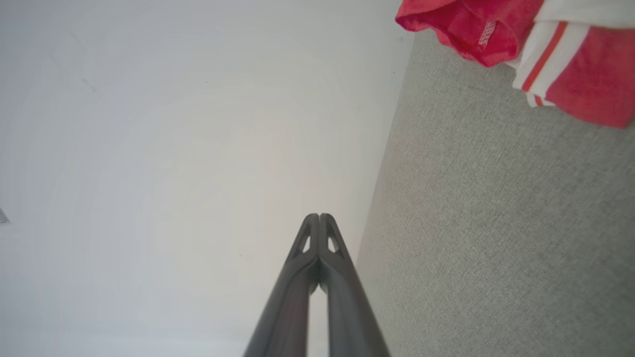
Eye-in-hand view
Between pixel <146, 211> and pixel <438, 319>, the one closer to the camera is pixel <438, 319>.
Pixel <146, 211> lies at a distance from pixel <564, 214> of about 0.774 m.
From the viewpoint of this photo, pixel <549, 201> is 0.126 m away.
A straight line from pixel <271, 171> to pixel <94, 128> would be 0.407 m long.
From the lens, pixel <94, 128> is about 0.532 m away.
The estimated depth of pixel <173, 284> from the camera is 0.756 m.
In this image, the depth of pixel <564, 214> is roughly 0.118 m.
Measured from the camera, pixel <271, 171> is 0.622 m away.
